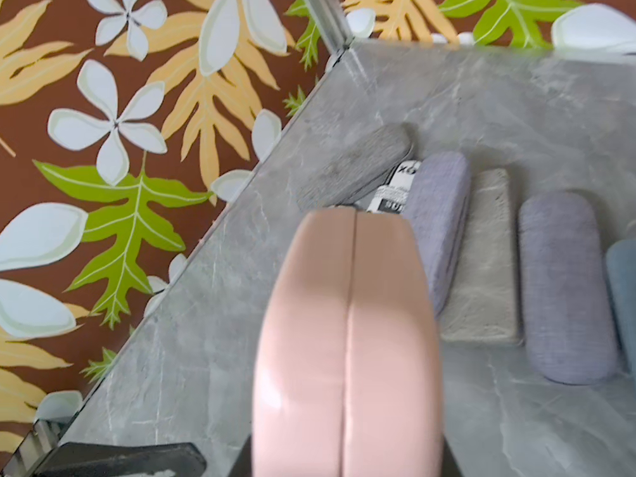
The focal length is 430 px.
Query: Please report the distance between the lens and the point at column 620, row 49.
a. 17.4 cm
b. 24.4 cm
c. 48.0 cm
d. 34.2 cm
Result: c
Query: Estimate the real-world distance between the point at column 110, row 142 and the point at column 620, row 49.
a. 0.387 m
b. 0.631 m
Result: b
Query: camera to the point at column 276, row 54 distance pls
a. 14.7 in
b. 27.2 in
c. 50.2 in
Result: b
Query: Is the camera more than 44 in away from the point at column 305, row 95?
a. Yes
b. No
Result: b
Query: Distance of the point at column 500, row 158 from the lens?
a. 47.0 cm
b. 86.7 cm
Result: a
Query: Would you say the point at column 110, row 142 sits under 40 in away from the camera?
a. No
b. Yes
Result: b
